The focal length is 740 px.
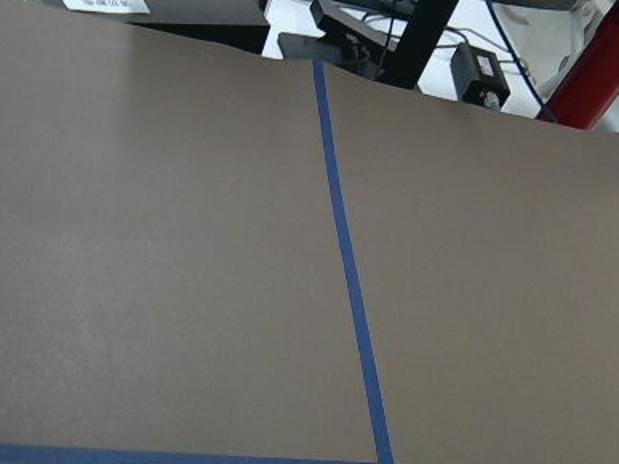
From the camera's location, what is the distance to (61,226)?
0.465m

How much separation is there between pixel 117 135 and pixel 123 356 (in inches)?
7.43

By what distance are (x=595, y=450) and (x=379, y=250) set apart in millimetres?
202

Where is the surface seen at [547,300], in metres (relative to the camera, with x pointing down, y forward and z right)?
(0.054, 0.578, 0.188)

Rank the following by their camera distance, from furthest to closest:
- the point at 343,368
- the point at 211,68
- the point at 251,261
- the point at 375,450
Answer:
the point at 211,68, the point at 251,261, the point at 343,368, the point at 375,450

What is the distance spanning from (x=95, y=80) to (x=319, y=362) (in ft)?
0.929

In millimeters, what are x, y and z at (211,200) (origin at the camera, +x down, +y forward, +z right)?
(-22, 525, -69)

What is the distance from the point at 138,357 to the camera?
42.0 cm

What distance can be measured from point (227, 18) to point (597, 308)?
1.492 ft

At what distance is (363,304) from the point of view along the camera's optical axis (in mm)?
507

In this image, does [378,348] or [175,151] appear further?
[175,151]

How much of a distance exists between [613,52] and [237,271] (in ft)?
1.751

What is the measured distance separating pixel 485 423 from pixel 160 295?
0.223m

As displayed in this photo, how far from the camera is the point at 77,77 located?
566 millimetres

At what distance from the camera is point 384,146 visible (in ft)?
2.111

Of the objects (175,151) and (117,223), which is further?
(175,151)

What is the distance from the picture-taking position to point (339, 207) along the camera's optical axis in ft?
1.866

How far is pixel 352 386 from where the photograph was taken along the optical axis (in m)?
0.457

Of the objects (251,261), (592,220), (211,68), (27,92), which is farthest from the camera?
(592,220)

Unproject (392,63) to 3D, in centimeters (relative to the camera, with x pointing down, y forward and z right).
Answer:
(-17.8, 78.6, 8.8)

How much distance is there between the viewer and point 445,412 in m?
0.468

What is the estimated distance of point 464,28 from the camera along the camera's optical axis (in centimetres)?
109.1
